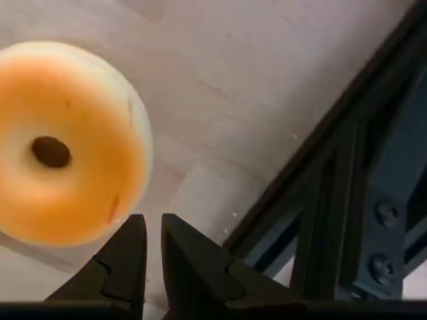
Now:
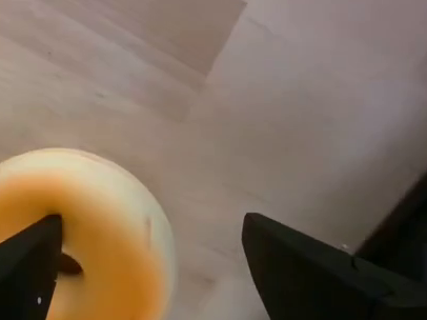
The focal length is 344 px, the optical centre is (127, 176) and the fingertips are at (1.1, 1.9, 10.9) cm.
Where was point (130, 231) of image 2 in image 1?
[114, 110]
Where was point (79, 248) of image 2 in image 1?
[66, 131]
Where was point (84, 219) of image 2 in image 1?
[71, 103]
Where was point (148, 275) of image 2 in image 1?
[128, 154]
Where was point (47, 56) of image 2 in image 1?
out of view
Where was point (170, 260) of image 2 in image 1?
[149, 142]
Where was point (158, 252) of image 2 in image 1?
[138, 132]
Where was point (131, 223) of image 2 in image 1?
[114, 103]
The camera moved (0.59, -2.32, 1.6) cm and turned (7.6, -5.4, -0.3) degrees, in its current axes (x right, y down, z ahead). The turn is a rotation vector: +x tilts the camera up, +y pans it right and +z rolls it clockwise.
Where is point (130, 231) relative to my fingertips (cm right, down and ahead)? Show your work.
In image 1: (114, 110)
Lens distortion: small
With the camera's turn undone = (114, 110) rotated by (-7.6, 5.4, 0.3) degrees = (147, 156)
Shift in y = 156 − 231 = -75 px
Pixels from centre = 156 − 176 = -20 px
Depth = (focal length × move down − pixels from centre × move ahead) / shift = (344 × (-2.32) − (-20) × 1.6) / (-75) = (-798.08 − (-32)) / (-75) = -766.08 / (-75) = 10.2 cm
Right of the camera = (x − centre x) × depth / focal length = (130 − 127) × 10.2 / 344 = 0.1 cm
Down from the camera = (y − centre y) × depth / focal length = (231 − 176) × 10.2 / 344 = 1.6 cm
Offset = (right, down, depth) − fingertips = (0.1, 1.6, 10.2) − (1.1, 1.9, 10.9) = (-1.0, -0.3, -0.7) cm
Between the fingers? yes
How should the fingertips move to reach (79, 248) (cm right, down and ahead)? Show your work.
In image 1: (66, 131)
Lens distortion: small
With the camera's turn undone = (66, 131) rotated by (-7.6, 5.4, 0.3) degrees = (100, 177)
Shift in y = 177 − 248 = -71 px
Pixels from centre = 177 − 176 = 1 px
Depth = (focal length × move down − pixels from centre × move ahead) / shift = (344 × (-2.32) − 1 × 1.6) / (-71) = (-798.08 − 1.6) / (-71) = -799.68 / (-71) = 11.3 cm
Right of the camera = (x − centre x) × depth / focal length = (79 − 127) × 11.3 / 344 = -1.6 cm
Down from the camera = (y − centre y) × depth / focal length = (248 − 176) × 11.3 / 344 = 2.4 cm
Offset = (right, down, depth) − fingertips = (-1.6, 2.4, 11.3) − (1.1, 1.9, 10.9) = (-2.7, 0.5, 0.4) cm
Between the fingers? maybe
